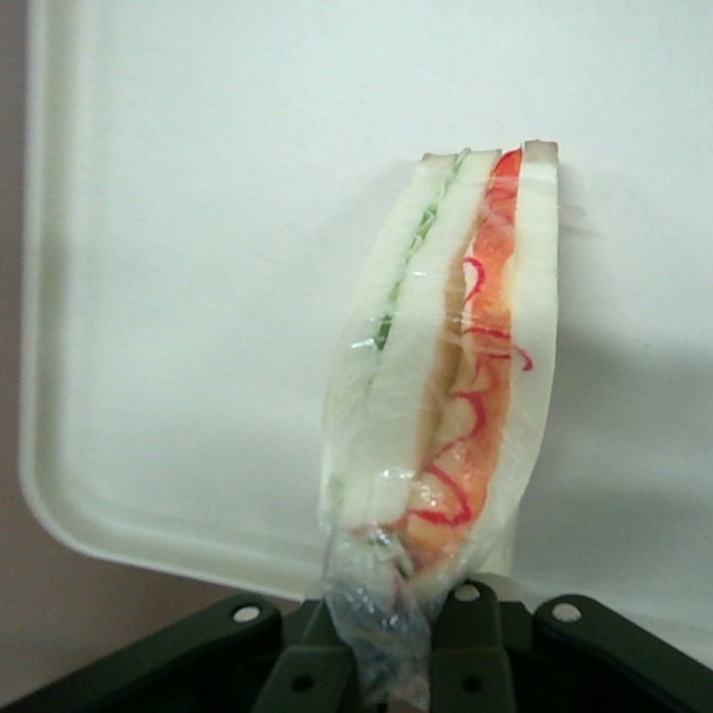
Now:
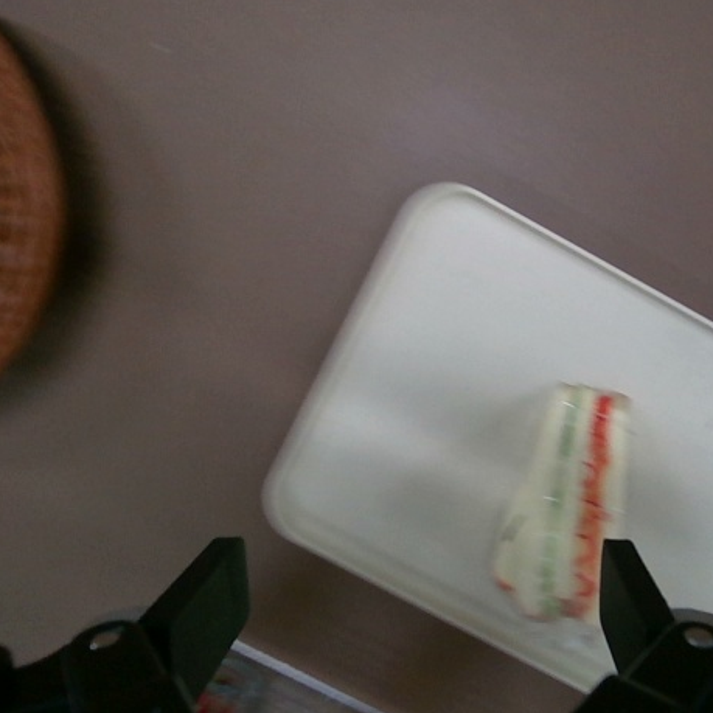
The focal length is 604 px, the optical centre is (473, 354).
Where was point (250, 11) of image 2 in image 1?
out of view
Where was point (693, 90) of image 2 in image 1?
out of view
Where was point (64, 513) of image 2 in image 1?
out of view
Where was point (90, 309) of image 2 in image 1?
out of view
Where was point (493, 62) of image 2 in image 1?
out of view
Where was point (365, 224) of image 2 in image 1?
out of view
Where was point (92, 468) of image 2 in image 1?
out of view
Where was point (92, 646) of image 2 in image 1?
on the gripper
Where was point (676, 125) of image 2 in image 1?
out of view
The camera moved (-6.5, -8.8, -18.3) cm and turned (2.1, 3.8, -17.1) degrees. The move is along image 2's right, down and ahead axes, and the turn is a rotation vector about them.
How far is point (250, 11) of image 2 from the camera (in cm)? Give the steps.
Same point in image 1: out of view, so can't triangulate
Depth ≈ 37.1 cm
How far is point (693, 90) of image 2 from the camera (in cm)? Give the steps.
Same point in image 1: out of view, so can't triangulate
Depth ≈ 36.7 cm
